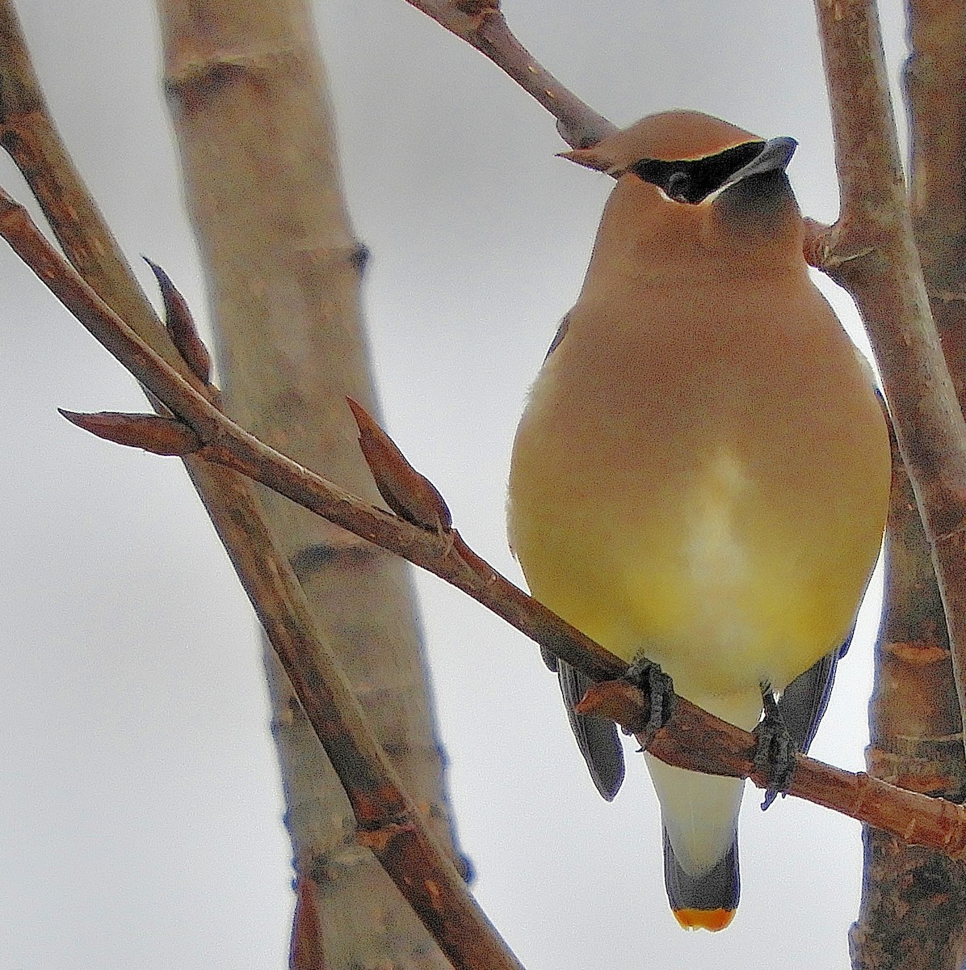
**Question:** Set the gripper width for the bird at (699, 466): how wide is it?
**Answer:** I'd put it at 0.064 m.

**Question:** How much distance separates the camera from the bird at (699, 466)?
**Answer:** Somewhere near 0.380 m.

